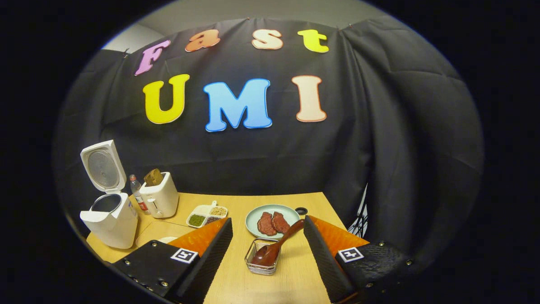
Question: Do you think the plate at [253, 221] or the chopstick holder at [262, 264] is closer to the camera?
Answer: The chopstick holder

